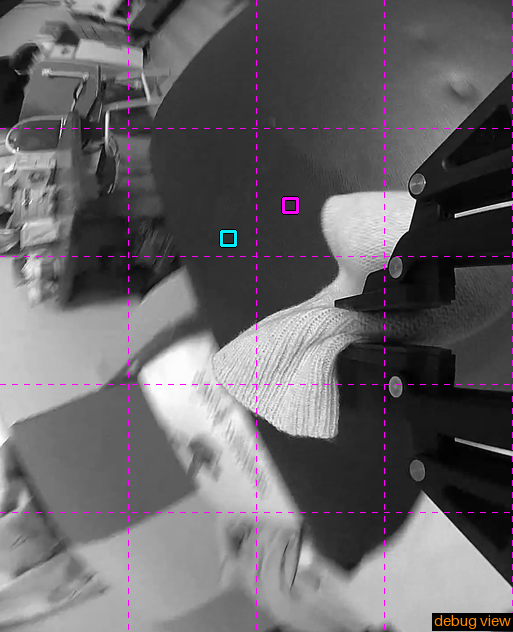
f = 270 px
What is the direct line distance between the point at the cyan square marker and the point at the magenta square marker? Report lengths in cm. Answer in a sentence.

They're about 7.2 cm apart.

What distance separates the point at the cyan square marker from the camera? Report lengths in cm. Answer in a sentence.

The point at the cyan square marker sits about 24.8 cm away.

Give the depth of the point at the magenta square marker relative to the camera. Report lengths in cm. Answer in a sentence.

I'd say 19.9 cm.

